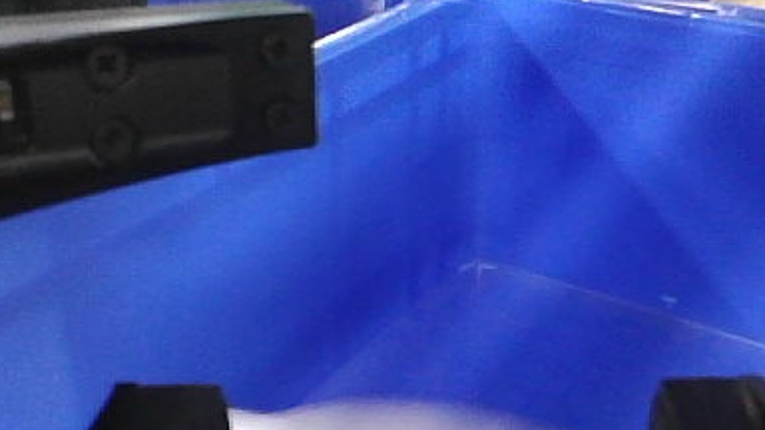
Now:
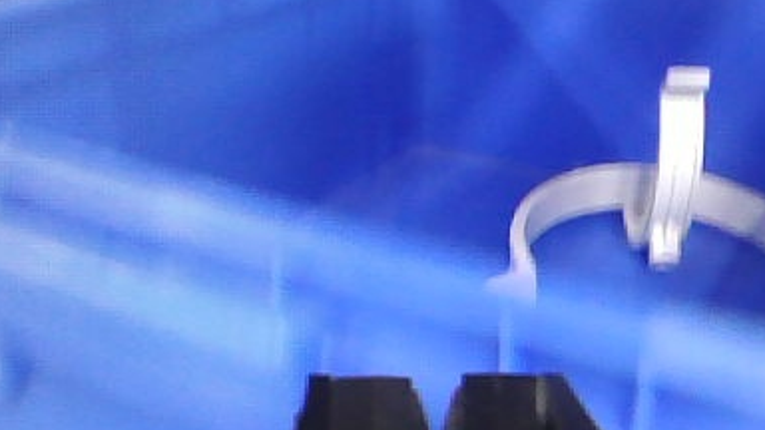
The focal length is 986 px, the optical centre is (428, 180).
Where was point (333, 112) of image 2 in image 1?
[367, 251]
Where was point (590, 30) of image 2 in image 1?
[688, 135]
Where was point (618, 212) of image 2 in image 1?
hidden
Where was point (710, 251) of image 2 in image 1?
out of view
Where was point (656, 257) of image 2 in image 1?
out of view
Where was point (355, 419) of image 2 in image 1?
on the gripper
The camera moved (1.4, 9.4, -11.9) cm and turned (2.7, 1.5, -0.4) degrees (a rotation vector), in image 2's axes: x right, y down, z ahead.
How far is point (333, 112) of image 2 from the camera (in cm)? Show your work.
Same point in image 1: (367, 251)
Lens distortion: small
With the camera's turn undone = (367, 251) rotated by (-2.7, -1.5, 0.4) degrees = (340, 298)
Parallax in y = 298 - 112 = 186 px
Pixels from centre = 298 - 180 = 118 px
Depth = (focal length * move down - pixels from centre * move ahead) / parallax = (986 * 9.4 - 118 * (-11.9)) / 186 = (9268.4 - (-1404.2)) / 186 = 10672.6 / 186 = 57.4 cm
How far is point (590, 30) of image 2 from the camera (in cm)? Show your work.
Same point in image 1: (688, 135)
Lens distortion: small
With the camera's turn undone = (688, 135) rotated by (-2.7, -1.5, 0.4) degrees = (660, 183)
Parallax in y = 183 - 30 = 153 px
Pixels from centre = 183 - 180 = 3 px
Depth = (focal length * move down - pixels from centre * move ahead) / parallax = (986 * 9.4 - 3 * (-11.9)) / 153 = (9268.4 - (-35.7)) / 153 = 9304.1 / 153 = 60.8 cm
